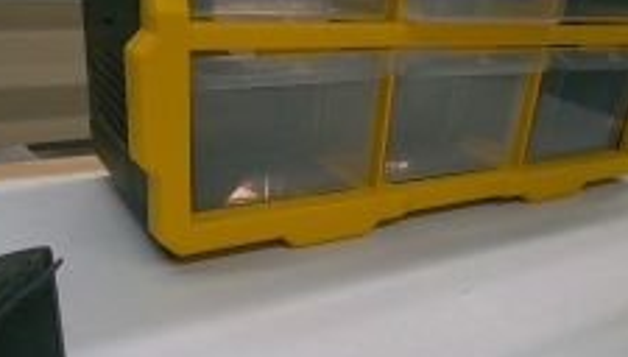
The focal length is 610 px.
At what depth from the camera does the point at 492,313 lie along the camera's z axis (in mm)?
291

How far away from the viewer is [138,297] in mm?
279

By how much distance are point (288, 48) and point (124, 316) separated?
0.148 meters

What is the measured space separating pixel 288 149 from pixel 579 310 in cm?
16.8

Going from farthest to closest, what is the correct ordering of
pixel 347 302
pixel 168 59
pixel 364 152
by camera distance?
1. pixel 364 152
2. pixel 347 302
3. pixel 168 59

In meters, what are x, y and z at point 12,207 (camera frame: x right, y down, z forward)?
(-0.185, 0.018, 0.363)

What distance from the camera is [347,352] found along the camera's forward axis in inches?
9.93

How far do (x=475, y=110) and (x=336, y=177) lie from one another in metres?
0.107

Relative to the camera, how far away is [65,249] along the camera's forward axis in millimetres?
317

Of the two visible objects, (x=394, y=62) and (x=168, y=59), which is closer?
(x=168, y=59)

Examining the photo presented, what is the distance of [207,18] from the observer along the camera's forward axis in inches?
10.96

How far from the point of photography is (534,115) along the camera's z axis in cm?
42.1

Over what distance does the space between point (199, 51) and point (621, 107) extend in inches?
13.41

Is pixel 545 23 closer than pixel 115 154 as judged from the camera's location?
No

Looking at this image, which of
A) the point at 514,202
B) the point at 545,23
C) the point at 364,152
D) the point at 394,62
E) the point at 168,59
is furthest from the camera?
the point at 514,202

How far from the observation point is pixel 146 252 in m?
0.322

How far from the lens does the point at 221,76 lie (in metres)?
0.285

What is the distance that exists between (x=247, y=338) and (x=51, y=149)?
1.271 meters

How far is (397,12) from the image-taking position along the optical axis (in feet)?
1.064

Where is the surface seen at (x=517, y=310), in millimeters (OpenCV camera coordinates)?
(99, 65, 295)

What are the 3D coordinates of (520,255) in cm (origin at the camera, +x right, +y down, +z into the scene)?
(12.0, 4.5, 35.5)

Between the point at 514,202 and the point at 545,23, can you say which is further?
the point at 514,202

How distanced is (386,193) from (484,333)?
11.2 cm
